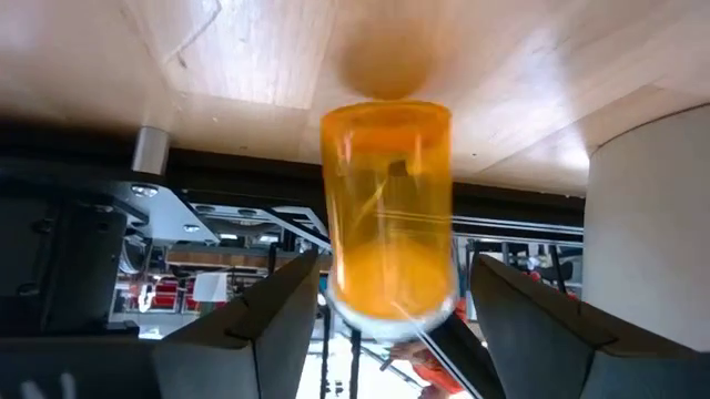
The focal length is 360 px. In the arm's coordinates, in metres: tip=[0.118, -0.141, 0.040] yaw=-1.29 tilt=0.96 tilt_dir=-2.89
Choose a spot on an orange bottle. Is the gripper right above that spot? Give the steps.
Orange bottle: pixel (386, 211)
Going straight down, the gripper lands at: (391, 252)
Error right in the picture ~ -0.002 m
Error up in the picture ~ 0.003 m
Picture right, in the arm's axes = (cos(yaw), sin(yaw)) = (cos(-1.29), sin(-1.29)) = (0.277, -0.961)
Picture up, in the arm's axes = (-sin(yaw), cos(yaw)) = (0.961, 0.277)
Move = error right * picture right + error up * picture up = -0.002 * (0.277, -0.961) + 0.003 * (0.961, 0.277) = (0.002, 0.003) m
Goal = tip + move = (0.118, -0.141) + (0.002, 0.003) = (0.120, -0.138) m
Distance to move = sqrt(0.002**2 + 0.003**2) = 0.004 m
Lined up (within 0.02 m)? 0.004 < 0.02, so yes
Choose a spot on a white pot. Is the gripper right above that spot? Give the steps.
White pot: pixel (655, 244)
Going straight down, the gripper lands at: (391, 252)
Error right in the picture ~ 0.096 m
Error up in the picture ~ -0.017 m, after correcting for the viewing angle (in raw pixels, the point is above the landing spot)
Picture right, in the arm's axes = (cos(yaw), sin(yaw)) = (cos(-1.29), sin(-1.29)) = (0.277, -0.961)
Picture up, in the arm's axes = (-sin(yaw), cos(yaw)) = (0.961, 0.277)
Move = error right * picture right + error up * picture up = 0.096 * (0.277, -0.961) + (-0.017) * (0.961, 0.277) = (0.010, -0.097) m
Goal = tip + move = (0.118, -0.141) + (0.010, -0.097) = (0.128, -0.238) m
Distance to move = sqrt(0.010**2 + (-0.097)**2) = 0.098 m
Lined up (within 0.02 m)? 0.098 >= 0.02, so no
